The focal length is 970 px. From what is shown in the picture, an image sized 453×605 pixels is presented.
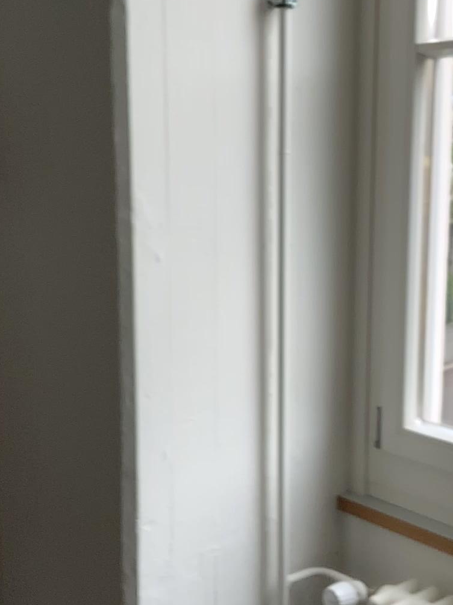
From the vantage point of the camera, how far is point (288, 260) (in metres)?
1.83

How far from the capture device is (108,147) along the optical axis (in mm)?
1666

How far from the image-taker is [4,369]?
2080 millimetres

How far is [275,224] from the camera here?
1802 millimetres

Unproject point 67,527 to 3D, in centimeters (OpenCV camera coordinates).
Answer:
(-32, 45, 197)

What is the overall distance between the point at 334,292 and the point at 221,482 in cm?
43

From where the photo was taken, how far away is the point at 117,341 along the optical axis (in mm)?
1694

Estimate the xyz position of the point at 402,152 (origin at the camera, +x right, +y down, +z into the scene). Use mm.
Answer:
(346, -297, 1902)

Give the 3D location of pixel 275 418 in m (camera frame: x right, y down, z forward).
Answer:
(0.09, 0.22, 1.86)

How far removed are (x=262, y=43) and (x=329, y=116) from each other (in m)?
0.21

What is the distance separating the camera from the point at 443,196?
201 centimetres

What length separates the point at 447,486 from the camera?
186 centimetres

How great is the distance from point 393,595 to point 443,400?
476 millimetres

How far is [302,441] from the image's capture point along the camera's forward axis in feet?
6.29

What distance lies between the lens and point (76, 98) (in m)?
1.79
